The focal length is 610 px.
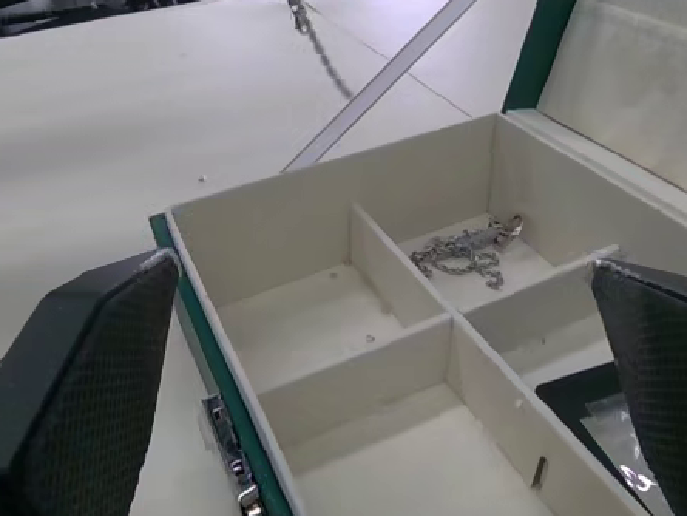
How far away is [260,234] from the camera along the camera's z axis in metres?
0.259

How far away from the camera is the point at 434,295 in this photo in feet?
0.738

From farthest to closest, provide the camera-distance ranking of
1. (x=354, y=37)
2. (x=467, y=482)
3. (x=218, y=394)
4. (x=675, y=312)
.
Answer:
(x=354, y=37), (x=467, y=482), (x=218, y=394), (x=675, y=312)

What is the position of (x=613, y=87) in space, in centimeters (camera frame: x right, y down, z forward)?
(11.6, -7.3, 25.6)

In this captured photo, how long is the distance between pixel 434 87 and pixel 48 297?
1.360 feet

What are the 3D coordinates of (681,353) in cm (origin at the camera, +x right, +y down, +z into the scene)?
(4.3, 1.2, 7.7)

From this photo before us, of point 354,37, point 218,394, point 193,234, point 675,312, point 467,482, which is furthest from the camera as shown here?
point 354,37

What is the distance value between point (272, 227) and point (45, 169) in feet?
0.674

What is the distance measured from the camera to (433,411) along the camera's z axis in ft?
0.722

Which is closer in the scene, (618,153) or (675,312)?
(675,312)

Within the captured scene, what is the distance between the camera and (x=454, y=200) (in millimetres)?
294

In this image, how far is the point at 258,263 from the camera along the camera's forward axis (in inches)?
10.46

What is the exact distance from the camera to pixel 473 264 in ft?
0.922

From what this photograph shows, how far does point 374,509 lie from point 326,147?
13.9 centimetres

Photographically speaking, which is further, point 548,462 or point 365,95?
point 365,95

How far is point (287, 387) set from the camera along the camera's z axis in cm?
19.5

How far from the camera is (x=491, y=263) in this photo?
280 mm

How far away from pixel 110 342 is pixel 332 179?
198mm

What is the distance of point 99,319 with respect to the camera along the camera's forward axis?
0.070 m

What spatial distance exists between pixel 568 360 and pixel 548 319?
0.68 inches

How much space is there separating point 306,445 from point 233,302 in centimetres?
8.1

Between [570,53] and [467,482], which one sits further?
[570,53]

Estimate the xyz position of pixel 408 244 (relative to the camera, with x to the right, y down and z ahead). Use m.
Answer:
(0.031, -0.006, 0.291)
